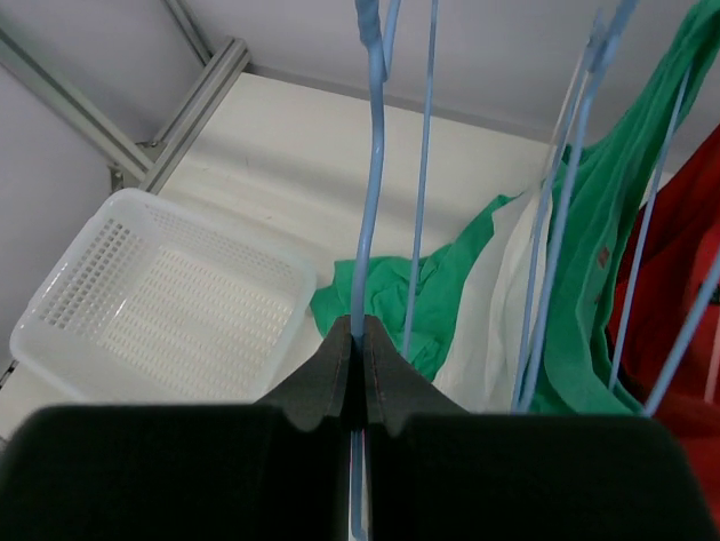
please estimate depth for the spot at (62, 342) 609 millimetres
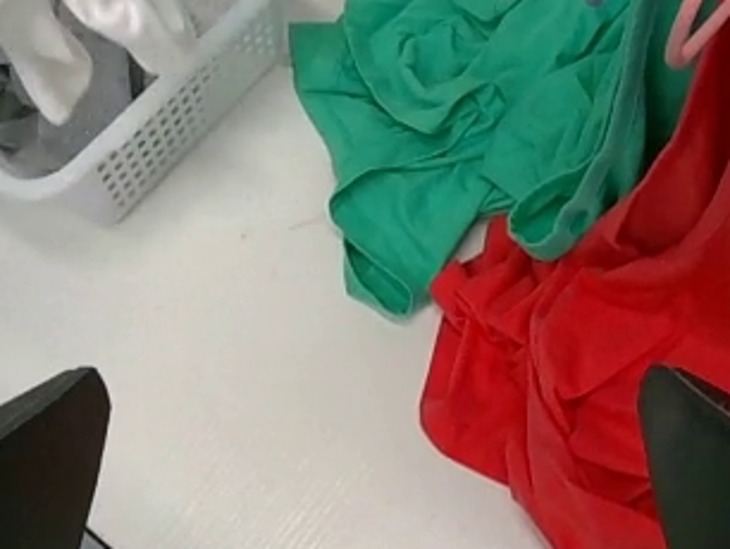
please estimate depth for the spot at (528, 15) 636 millimetres
